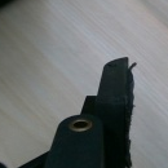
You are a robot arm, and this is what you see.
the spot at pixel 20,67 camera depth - 17.6 centimetres.
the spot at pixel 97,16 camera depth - 19.5 centimetres.
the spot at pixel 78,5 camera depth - 19.8 centimetres.
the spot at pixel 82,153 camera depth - 6.3 centimetres.
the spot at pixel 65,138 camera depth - 6.8 centimetres.
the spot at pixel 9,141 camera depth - 15.8 centimetres.
